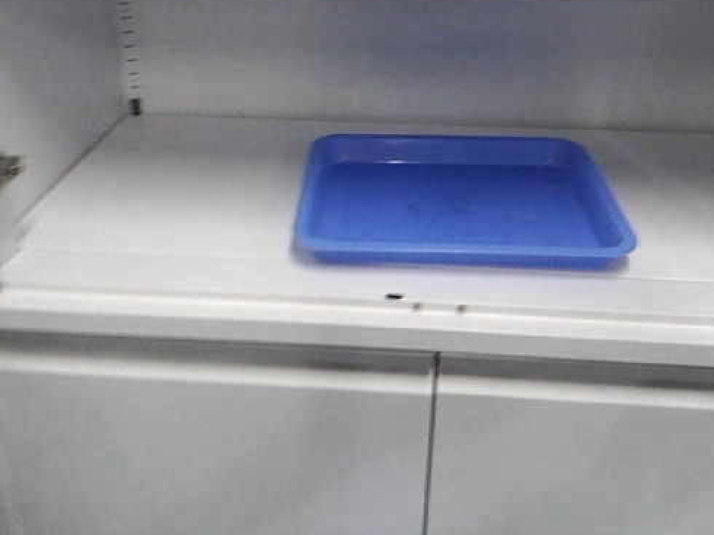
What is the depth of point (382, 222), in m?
0.76
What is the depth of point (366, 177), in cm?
85.9
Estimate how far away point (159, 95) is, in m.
1.03
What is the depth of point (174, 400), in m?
0.70
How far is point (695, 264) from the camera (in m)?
0.70
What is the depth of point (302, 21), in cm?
98.1
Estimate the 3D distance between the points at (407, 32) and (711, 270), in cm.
48.9
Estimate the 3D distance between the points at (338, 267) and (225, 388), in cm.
15.7
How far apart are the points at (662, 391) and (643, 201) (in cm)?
24.7
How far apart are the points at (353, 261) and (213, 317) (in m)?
0.14
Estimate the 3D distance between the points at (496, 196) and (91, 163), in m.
0.50
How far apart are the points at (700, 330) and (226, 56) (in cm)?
68.9
